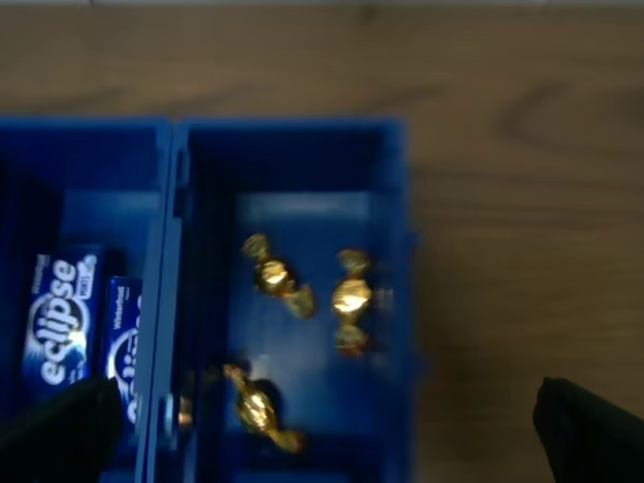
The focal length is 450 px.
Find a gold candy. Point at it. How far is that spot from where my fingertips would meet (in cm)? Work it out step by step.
Where the fingertips would meet: at (334, 379), depth ≈ 9.9 cm
Gold candy: at (272, 271), depth ≈ 24.9 cm
Forward = object depth - fingertip depth = 24.9 - 9.9 = 15.0 cm
Right of the fingertips ≈ -3.4 cm
Down from the fingertips ≈ -1.4 cm
Total distance = √(forward² + right² + down²) = √(15.0² + (-3.4)² + (-1.4)²) = 15.4 cm
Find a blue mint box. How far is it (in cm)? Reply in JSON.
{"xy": [121, 324], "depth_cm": 21.9}
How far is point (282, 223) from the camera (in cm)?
26.4
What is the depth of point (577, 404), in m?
0.084
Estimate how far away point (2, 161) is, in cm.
21.5
